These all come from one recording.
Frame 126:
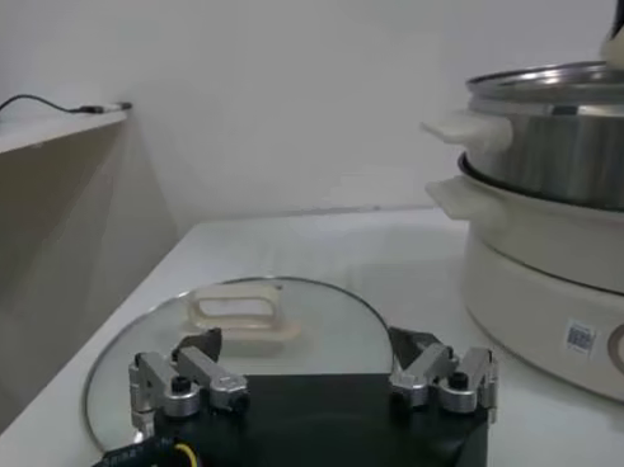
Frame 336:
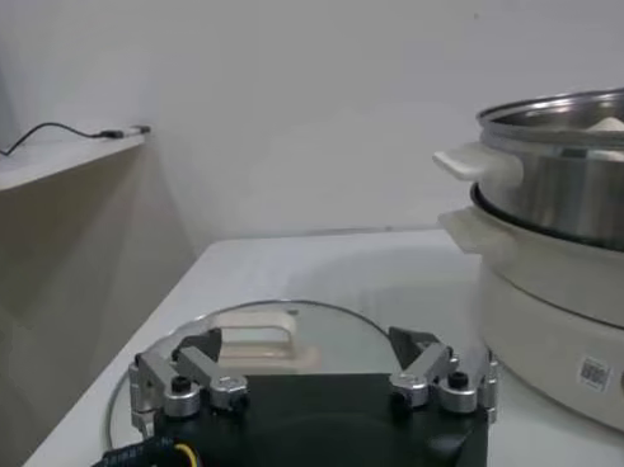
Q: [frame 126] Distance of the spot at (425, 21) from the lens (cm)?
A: 62.5 cm.
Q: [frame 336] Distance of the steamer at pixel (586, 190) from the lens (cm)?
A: 27.3 cm.
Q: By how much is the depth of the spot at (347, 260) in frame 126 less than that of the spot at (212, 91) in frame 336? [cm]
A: 12.5 cm.
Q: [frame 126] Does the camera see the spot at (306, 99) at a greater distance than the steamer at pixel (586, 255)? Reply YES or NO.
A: YES.
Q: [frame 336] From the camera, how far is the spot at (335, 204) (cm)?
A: 74.2 cm.
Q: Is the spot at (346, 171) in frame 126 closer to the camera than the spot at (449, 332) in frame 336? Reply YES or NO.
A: NO.
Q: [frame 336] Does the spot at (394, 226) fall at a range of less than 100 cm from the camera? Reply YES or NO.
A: YES.
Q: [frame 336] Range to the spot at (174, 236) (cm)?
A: 79.1 cm.
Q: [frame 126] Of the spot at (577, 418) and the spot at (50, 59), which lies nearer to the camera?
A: The spot at (577, 418).
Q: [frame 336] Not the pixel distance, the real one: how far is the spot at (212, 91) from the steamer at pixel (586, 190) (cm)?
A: 58.0 cm.
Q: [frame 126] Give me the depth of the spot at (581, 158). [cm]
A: 26.6 cm.
